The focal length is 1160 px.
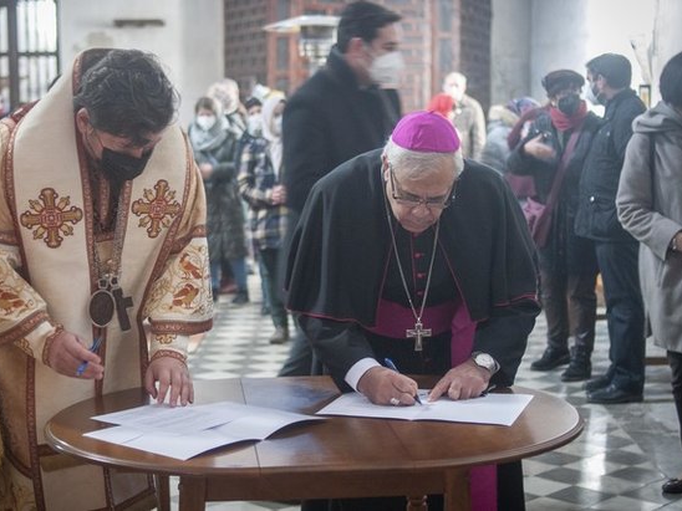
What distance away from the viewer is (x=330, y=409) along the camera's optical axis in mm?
2676

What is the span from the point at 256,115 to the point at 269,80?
12.5 feet

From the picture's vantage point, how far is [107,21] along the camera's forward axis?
567 inches

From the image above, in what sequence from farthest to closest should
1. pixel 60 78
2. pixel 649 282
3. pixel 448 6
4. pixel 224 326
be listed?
pixel 448 6 > pixel 224 326 > pixel 649 282 > pixel 60 78

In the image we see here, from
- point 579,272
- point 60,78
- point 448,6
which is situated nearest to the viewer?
point 60,78

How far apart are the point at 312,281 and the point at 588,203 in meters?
3.34

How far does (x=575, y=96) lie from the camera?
658cm

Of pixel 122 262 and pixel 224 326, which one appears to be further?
pixel 224 326

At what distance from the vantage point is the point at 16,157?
272 centimetres

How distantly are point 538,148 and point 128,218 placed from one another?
420 cm

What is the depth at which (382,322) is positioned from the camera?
310 cm

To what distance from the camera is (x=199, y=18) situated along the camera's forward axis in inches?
584

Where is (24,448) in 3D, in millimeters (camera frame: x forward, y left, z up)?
(2823, 780, -475)

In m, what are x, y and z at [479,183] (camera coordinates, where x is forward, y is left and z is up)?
(3.08, -0.37, 0.19)

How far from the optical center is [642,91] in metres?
9.17

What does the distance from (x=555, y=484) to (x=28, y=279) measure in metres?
2.68

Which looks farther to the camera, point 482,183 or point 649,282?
point 649,282

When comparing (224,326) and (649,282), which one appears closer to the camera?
(649,282)

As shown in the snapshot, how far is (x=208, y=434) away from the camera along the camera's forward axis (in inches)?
94.8

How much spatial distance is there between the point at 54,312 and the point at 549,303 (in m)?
4.66

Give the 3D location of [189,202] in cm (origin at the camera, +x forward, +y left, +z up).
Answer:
(295, 39, 14)

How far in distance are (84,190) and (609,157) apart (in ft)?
12.4

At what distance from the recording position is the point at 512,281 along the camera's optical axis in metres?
3.06
